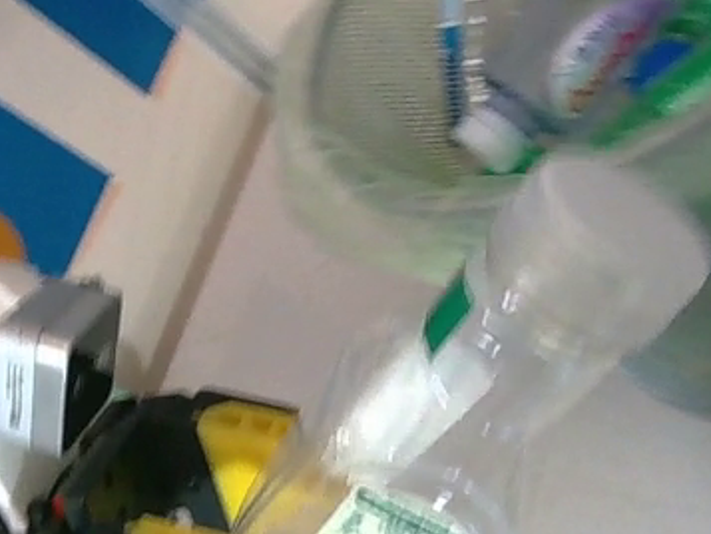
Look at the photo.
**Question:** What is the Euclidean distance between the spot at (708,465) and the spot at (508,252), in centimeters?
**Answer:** Just about 37 cm.

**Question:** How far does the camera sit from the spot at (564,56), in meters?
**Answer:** 0.36 m or so.

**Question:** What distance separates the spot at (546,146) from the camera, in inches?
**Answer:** I'd estimate 15 in.

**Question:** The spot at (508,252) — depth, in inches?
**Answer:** About 6 in.

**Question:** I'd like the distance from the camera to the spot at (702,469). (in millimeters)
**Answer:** Approximately 466 mm.

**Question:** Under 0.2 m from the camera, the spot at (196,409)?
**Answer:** no

